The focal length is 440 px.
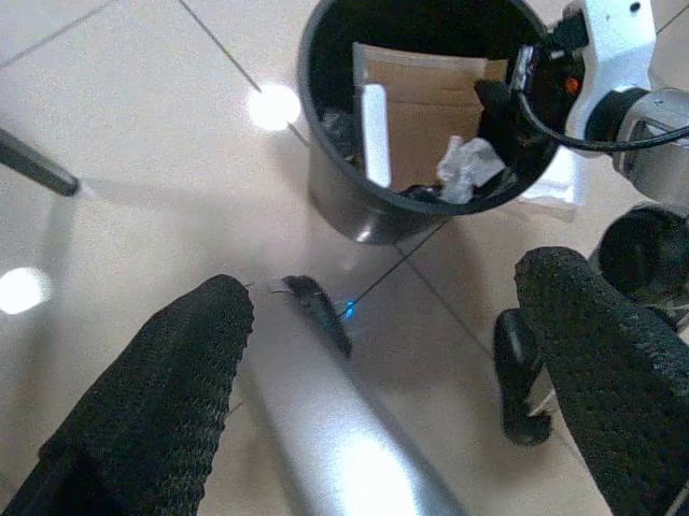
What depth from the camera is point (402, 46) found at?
50.9cm

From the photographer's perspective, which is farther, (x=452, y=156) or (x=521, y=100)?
(x=452, y=156)

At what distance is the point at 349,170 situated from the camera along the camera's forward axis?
15.30 inches

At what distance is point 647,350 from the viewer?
0.063m

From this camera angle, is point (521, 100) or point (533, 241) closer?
point (521, 100)

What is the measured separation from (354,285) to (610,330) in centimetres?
56.0

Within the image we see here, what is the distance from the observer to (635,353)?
0.065 metres

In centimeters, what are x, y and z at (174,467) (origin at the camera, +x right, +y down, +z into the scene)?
(-2.6, 3.1, 6.5)

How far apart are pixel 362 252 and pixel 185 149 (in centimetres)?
29.2

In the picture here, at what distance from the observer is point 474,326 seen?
64.8cm

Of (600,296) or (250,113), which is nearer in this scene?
(600,296)

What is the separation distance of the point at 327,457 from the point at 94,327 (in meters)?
0.510

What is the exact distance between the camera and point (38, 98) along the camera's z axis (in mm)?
594

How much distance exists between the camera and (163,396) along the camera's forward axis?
2.49 inches

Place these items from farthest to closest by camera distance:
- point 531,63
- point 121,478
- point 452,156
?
1. point 452,156
2. point 531,63
3. point 121,478

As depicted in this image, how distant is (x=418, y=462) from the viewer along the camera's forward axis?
0.576 feet

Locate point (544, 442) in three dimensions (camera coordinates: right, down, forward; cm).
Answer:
(27.1, 25.7, 60.6)

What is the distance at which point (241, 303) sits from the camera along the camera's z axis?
0.101 metres

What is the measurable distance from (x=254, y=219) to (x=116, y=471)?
1.909ft

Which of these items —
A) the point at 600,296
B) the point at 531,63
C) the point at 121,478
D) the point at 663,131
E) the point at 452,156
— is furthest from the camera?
the point at 452,156

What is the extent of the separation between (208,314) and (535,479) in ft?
2.260

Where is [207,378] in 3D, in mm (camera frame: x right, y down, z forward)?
(-26, 22, 78)

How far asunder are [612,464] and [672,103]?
28.3 cm
